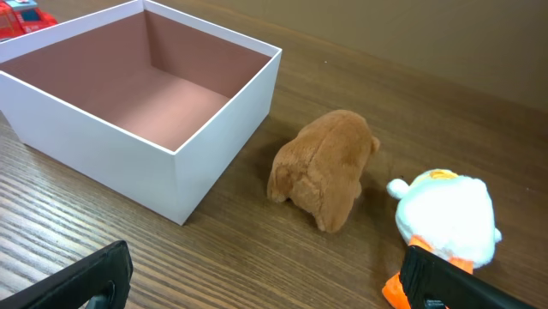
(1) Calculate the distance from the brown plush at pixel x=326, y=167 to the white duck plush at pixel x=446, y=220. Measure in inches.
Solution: 4 in
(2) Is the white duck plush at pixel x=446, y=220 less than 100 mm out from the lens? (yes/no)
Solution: No
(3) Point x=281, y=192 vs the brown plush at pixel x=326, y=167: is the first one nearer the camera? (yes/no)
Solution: No
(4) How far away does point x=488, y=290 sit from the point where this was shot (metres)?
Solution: 0.06 m
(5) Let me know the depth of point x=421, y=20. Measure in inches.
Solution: 19 in
